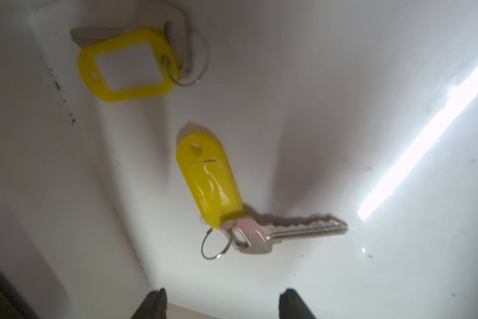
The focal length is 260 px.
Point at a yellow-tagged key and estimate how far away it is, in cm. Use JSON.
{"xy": [200, 152], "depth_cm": 10.8}
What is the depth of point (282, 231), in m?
0.115
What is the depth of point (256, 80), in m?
0.086
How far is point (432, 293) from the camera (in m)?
0.103
